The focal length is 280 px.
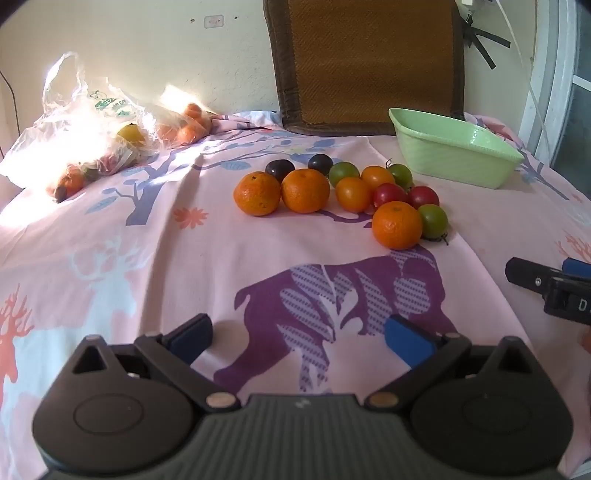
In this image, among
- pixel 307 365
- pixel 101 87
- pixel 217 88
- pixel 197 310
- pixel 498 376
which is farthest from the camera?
pixel 217 88

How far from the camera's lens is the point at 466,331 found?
14.2 centimetres

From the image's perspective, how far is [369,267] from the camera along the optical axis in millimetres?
181

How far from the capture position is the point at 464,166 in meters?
0.262

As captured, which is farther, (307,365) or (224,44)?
(224,44)

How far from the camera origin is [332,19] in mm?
339

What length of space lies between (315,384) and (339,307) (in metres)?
0.049

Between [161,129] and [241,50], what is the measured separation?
199mm

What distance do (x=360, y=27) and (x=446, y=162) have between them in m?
0.311

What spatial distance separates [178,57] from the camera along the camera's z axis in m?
0.360

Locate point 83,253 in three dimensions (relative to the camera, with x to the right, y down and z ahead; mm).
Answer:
(-196, -1, 190)

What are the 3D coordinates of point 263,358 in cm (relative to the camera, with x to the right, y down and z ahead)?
(-2.0, 5.5, 13.6)

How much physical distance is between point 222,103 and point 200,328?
45.9 centimetres

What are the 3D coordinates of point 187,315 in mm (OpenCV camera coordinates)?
(-69, 37, 152)

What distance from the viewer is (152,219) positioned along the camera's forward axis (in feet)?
0.722

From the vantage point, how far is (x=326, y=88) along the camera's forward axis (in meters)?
0.428

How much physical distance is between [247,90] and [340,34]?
19.8 cm

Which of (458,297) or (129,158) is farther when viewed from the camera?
(129,158)

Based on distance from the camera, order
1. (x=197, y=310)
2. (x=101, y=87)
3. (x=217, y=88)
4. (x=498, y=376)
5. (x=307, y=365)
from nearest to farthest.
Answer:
1. (x=498, y=376)
2. (x=307, y=365)
3. (x=197, y=310)
4. (x=101, y=87)
5. (x=217, y=88)

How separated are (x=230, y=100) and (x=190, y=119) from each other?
9.7cm

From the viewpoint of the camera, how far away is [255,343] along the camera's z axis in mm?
142

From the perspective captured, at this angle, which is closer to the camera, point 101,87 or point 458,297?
point 458,297

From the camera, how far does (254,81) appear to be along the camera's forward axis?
42.0 centimetres
